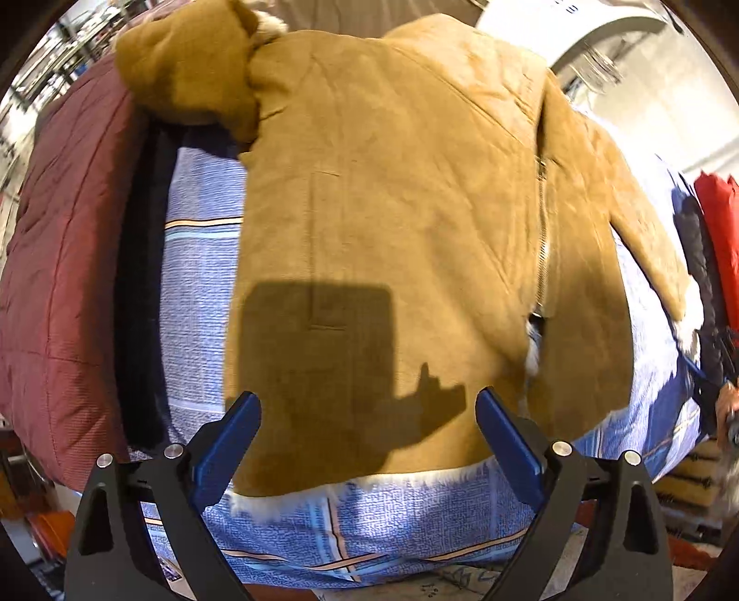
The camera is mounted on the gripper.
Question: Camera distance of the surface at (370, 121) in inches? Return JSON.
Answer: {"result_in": 8.7}

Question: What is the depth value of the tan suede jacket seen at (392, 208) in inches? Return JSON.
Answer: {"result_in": 8.2}

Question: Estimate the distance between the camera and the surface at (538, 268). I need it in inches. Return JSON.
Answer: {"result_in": 8.4}

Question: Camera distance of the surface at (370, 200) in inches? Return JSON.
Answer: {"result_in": 8.1}

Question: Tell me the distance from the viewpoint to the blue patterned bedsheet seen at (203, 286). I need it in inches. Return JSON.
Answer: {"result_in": 8.7}

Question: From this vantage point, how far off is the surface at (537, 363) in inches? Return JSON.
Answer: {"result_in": 7.8}

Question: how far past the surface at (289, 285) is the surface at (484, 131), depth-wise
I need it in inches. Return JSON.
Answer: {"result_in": 2.1}

